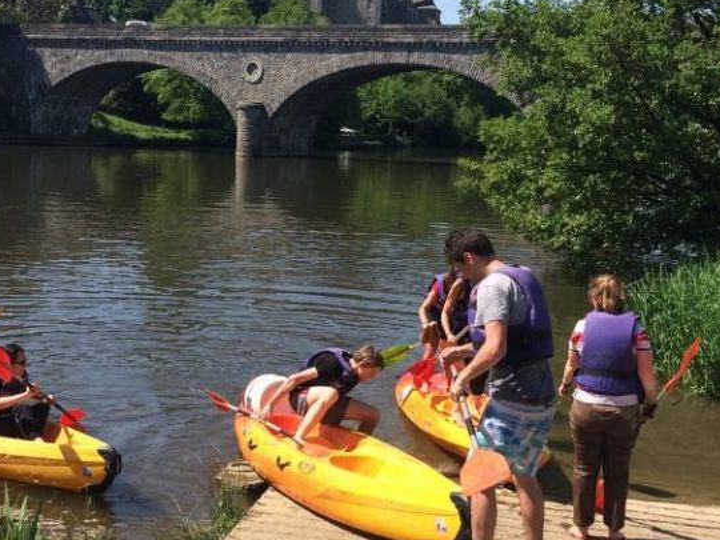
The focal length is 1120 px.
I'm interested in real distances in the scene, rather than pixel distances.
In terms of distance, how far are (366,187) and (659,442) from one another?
27951 mm

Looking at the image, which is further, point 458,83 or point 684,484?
point 458,83

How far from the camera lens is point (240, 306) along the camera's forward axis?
1533 centimetres

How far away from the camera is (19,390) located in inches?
341

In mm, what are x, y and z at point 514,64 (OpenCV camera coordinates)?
(2342, -3123, 17095)

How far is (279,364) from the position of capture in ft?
40.3

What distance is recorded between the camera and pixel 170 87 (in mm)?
61983

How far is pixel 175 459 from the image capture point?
29.6ft

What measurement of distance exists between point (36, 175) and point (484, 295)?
3349 cm

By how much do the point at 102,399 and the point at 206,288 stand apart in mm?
6064

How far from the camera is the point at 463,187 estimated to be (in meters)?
18.9

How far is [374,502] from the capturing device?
666 centimetres

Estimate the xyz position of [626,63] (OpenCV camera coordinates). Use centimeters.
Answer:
(361, -280, 1526)

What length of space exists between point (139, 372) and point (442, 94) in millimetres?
61461

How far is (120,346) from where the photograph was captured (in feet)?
41.8

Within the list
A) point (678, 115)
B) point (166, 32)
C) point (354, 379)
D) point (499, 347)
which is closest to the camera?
point (499, 347)

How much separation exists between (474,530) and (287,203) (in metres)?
25.3

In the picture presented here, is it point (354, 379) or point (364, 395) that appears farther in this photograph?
point (364, 395)

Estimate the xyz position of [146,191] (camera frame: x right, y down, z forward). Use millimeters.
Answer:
(-6188, -2274, 32367)

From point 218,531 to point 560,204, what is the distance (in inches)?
422

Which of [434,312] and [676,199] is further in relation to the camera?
[676,199]

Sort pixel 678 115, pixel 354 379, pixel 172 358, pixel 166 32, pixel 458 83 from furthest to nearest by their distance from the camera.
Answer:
pixel 458 83 > pixel 166 32 > pixel 678 115 > pixel 172 358 > pixel 354 379

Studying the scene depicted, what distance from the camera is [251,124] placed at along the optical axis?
2093 inches
